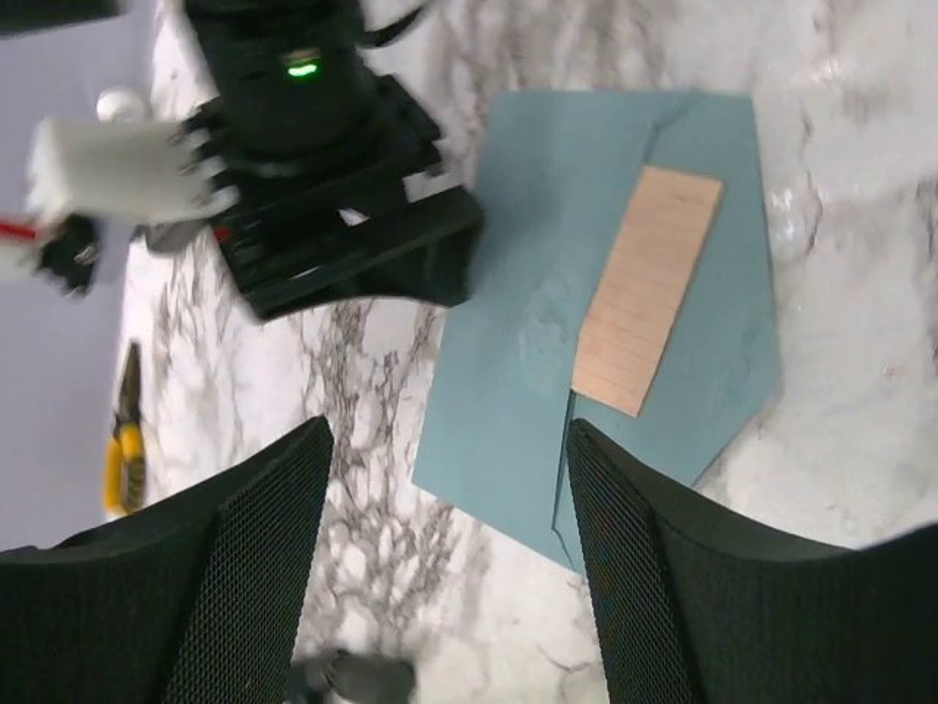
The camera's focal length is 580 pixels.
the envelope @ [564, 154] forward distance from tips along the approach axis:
172 mm.
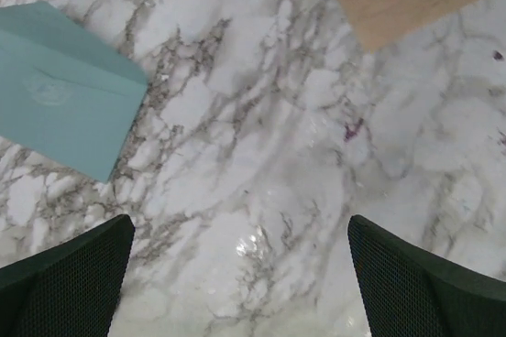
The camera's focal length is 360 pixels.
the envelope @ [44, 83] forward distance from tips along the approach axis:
252 mm.
